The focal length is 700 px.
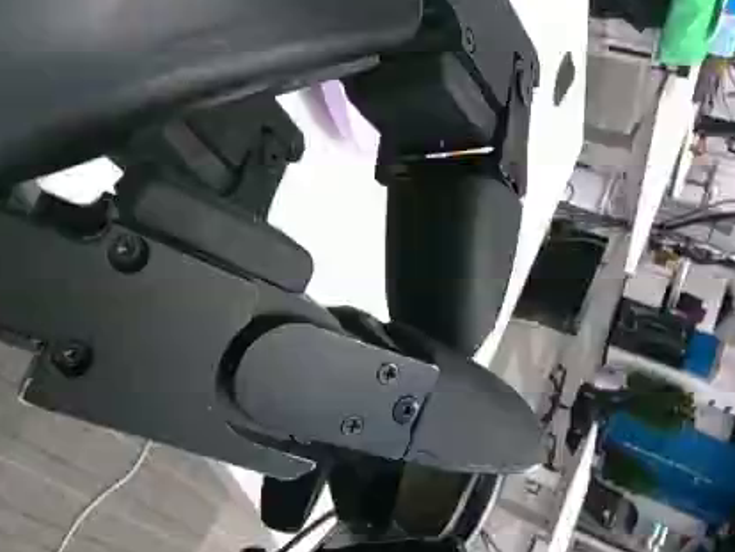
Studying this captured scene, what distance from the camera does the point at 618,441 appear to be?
482.9 cm

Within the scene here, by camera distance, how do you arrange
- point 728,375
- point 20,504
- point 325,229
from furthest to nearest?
point 728,375 → point 20,504 → point 325,229

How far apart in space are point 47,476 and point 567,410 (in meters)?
3.529

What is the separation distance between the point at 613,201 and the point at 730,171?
74.51 inches

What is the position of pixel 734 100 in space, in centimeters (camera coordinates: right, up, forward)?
(121.3, 58.3, 217.5)

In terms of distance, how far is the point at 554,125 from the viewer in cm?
68.9

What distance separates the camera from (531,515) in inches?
118.36

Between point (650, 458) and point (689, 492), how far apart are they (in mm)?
320

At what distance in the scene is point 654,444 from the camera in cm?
472.3

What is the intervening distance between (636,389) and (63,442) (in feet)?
14.094

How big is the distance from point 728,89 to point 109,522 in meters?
2.145

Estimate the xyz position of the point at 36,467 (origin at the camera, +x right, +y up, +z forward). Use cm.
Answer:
(-55.6, -32.3, 125.8)

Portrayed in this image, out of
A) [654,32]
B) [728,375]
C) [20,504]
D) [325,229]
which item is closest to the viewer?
[325,229]

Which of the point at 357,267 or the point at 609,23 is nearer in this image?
the point at 357,267

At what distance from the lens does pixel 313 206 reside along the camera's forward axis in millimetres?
333

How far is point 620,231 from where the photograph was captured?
89.65 inches

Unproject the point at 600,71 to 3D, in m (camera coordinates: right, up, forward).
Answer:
(0.455, 0.400, 1.308)

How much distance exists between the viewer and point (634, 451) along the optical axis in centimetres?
477.7

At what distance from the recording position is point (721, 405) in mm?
4549

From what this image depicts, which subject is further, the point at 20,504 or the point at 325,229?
the point at 20,504

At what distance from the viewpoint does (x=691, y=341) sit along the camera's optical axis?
4660mm

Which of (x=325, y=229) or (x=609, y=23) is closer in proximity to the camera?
(x=325, y=229)

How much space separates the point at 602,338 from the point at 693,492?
46.31 inches
